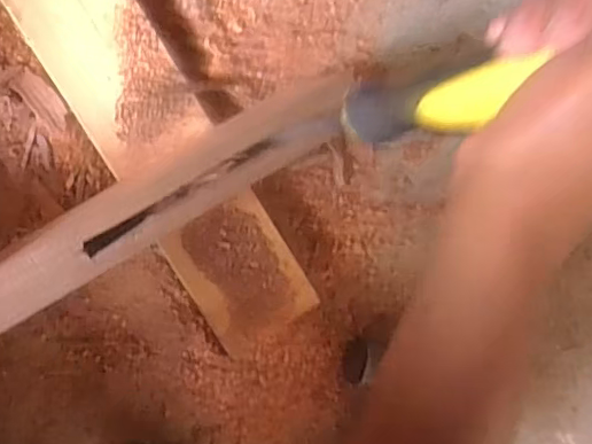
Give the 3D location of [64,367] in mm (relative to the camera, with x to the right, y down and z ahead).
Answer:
(-179, 113, 474)

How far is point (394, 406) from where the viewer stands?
281mm

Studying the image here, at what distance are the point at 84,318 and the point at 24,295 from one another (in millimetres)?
149

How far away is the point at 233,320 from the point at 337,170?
148mm

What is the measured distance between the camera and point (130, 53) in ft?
1.443

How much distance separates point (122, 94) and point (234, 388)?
0.817 ft

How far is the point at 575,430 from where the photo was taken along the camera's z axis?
657mm

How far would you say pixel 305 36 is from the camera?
517 mm

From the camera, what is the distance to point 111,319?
483mm

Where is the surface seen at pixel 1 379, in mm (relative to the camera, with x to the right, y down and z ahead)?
(-223, 120, 457)

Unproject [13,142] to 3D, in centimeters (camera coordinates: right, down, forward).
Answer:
(-20.8, -5.8, 43.7)

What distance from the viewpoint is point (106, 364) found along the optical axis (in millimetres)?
485

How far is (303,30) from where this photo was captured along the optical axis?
51.5cm

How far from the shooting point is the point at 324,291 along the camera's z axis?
54.5cm

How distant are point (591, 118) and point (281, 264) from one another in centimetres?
29.8

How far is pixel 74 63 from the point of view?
427 mm

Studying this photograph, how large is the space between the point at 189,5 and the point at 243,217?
16.6 centimetres
